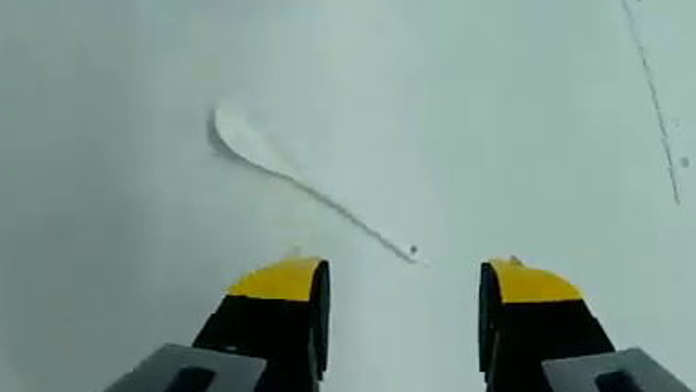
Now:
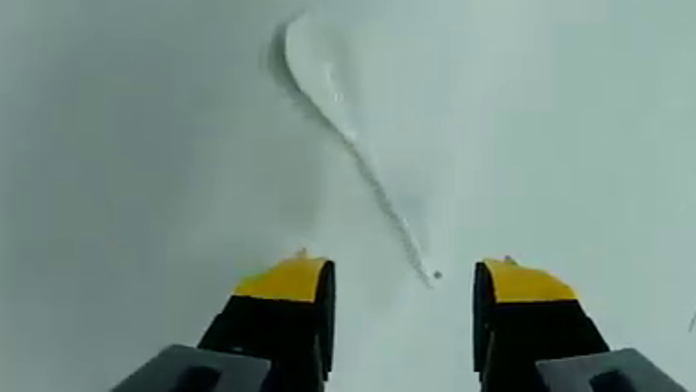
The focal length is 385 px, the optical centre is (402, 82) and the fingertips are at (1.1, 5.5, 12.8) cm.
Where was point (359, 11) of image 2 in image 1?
[259, 84]
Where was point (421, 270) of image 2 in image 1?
[401, 252]
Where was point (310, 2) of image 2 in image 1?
[217, 88]
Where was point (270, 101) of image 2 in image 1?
[219, 172]
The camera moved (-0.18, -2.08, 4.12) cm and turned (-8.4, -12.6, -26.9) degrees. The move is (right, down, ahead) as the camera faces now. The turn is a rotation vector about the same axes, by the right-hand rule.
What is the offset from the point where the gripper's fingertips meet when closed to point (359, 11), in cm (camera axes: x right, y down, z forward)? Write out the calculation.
In image 1: (259, 84)
Lens distortion: too large to triangulate
Depth ≈ 14.8 cm
Right of the camera = (x − centre x) × depth / focal length = (359 − 402) × 14.8 / 385 = -1.7 cm
Down from the camera = (y − centre y) × depth / focal length = (11 − 82) × 14.8 / 385 = -2.7 cm
From the fingertips = (right, down, depth) − fingertips = (-1.7, -2.7, 14.8) − (1.1, 5.5, 12.8) = (-2.8, -8.2, 2.0) cm
Would closing now pinch that exact spot? no
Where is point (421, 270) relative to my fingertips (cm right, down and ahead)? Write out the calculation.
In image 1: (401, 252)
Lens distortion: too large to triangulate
Depth ≈ 15.2 cm
Right of the camera ≈ 0.8 cm
Down from the camera ≈ 8.1 cm
From the fingertips = (right, down, depth) − fingertips = (0.8, 8.1, 15.2) − (1.1, 5.5, 12.8) = (-0.3, 2.6, 2.4) cm
Would closing now pinch that exact spot? no
